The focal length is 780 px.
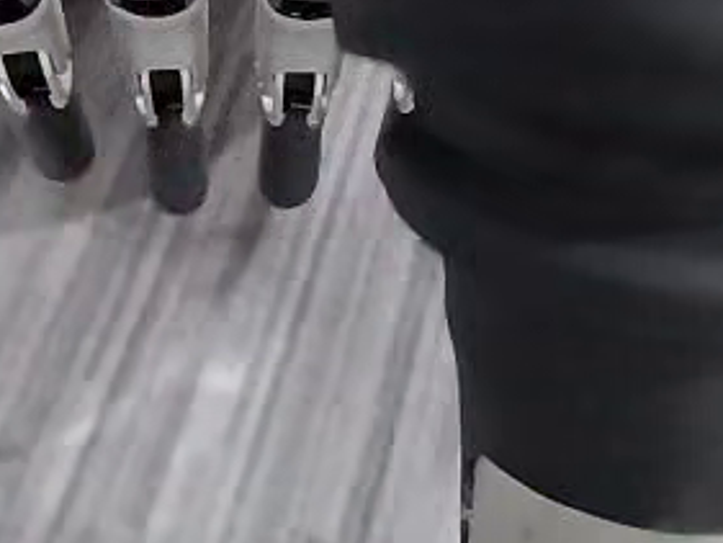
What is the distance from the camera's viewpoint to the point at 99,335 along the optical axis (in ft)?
1.98

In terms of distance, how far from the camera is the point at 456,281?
2.98 inches

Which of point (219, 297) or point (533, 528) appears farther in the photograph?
point (219, 297)

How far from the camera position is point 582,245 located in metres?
0.07

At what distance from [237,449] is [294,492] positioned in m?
0.06

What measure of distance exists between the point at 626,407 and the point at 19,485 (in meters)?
0.56

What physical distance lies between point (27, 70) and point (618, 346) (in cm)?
12.5

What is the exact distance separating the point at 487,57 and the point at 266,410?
0.57 meters

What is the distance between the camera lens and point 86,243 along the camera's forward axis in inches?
25.02

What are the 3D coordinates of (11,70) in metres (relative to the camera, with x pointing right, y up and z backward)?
(-0.066, 0.038, -0.146)

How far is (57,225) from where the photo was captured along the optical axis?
2.087ft

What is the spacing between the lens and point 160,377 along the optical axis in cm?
60.1

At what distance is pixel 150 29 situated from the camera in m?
0.15

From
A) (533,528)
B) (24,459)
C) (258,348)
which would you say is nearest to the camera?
(533,528)

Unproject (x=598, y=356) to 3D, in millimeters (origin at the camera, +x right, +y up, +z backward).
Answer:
(20, -8, -69)

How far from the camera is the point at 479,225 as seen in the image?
68 mm

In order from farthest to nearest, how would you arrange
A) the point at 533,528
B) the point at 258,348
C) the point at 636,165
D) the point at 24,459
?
the point at 258,348
the point at 24,459
the point at 533,528
the point at 636,165

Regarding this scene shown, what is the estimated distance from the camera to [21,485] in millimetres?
533

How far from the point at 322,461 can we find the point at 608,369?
21.96 inches

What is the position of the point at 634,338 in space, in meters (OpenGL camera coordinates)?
(0.022, -0.006, -0.067)

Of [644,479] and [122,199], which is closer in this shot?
[644,479]

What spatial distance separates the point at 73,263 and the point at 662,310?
0.62m

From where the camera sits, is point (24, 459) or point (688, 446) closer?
point (688, 446)
